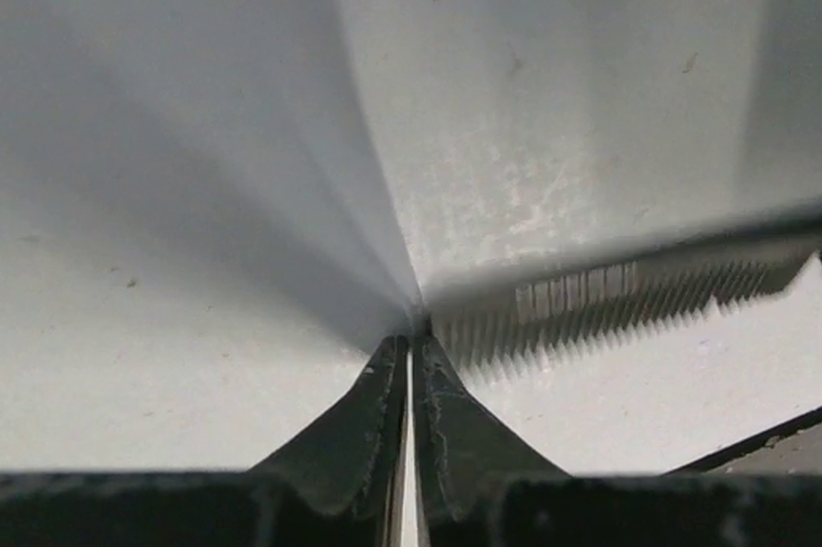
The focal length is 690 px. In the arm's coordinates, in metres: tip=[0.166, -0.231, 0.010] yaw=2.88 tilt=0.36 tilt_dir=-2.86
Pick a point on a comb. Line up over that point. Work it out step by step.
Comb: pixel (565, 309)
Spot straight below the gripper: (403, 342)
Gap right in the picture ≈ 0.040 m
Gap up in the picture ≈ -0.002 m
Picture right, in the arm's axes = (cos(yaw), sin(yaw)) = (cos(2.88), sin(2.88)) = (-0.966, 0.259)
Picture up, in the arm's axes = (-sin(yaw), cos(yaw)) = (-0.259, -0.966)
Move = gap right × picture right + gap up × picture up = 0.040 × (-0.966, 0.259) + (-0.002) × (-0.259, -0.966) = (-0.038, 0.012) m
Target = tip + move = (0.166, -0.231) + (-0.038, 0.012) = (0.128, -0.219) m
Length of the move = √((-0.038)² + 0.012²) = 0.040 m
Lined up before the move (within 0.02 m)? 0.040 ≥ 0.02, so no
